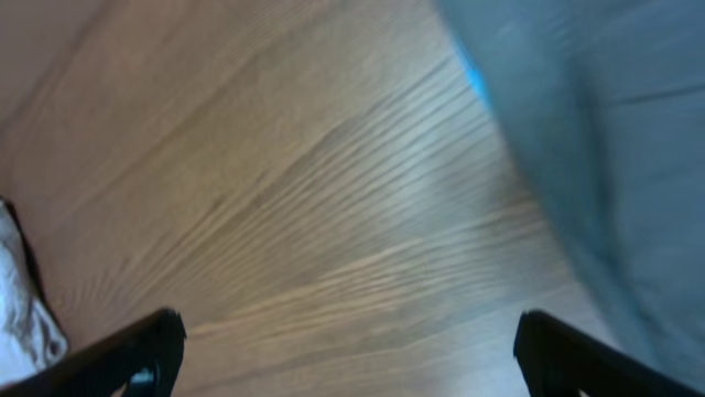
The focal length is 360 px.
Tell me which of point x=323, y=168 and point x=128, y=369 sits nearer to the lens. Point x=128, y=369 is in front.
Is point x=426, y=82 or is point x=522, y=149 the farther one from the camera? That would be point x=426, y=82.
In this image, which is closer: point x=401, y=232 or point x=270, y=335? point x=401, y=232
Could you estimate how far point x=565, y=104 is from the camera? 211 mm, roughly.
